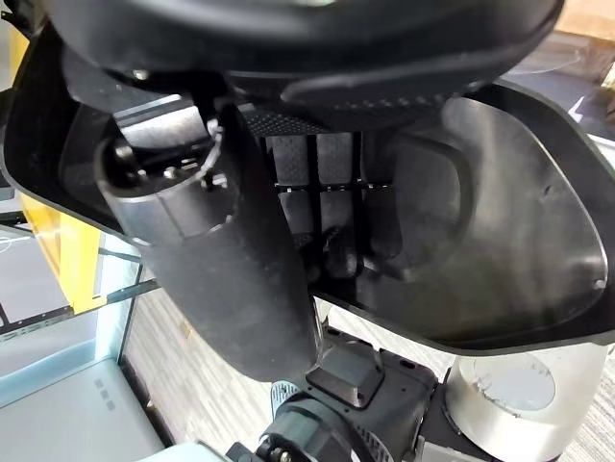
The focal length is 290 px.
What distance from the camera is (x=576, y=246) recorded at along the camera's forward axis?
15.4 cm

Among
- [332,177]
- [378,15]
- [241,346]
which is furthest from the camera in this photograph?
[332,177]

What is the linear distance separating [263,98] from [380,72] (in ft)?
0.082

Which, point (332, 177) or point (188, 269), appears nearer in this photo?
point (188, 269)

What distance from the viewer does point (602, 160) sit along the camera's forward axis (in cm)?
14.5

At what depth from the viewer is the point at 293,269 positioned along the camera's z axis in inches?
3.07

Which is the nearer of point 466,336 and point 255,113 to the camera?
point 255,113

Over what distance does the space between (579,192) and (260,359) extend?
0.184 m

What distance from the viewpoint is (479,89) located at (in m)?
0.156

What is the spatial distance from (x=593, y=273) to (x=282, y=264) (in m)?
0.173

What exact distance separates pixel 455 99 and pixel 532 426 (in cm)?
25.5

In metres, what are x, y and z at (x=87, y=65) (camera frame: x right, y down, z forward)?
(-0.043, -0.034, 0.057)

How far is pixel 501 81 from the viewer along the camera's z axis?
15.5cm

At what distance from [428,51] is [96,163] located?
2.61 inches

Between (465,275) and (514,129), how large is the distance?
8.8 cm

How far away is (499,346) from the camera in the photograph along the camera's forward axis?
0.136 metres

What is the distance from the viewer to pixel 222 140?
2.25 inches

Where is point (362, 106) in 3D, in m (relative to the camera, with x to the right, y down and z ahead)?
(0.013, -0.030, 0.067)

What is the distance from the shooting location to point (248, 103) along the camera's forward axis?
0.217ft

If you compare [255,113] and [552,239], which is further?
[552,239]

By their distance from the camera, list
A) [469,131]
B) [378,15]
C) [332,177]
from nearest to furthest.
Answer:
[378,15], [332,177], [469,131]

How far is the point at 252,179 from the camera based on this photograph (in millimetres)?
63

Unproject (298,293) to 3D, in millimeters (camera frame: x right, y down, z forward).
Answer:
(-2, 15, 81)
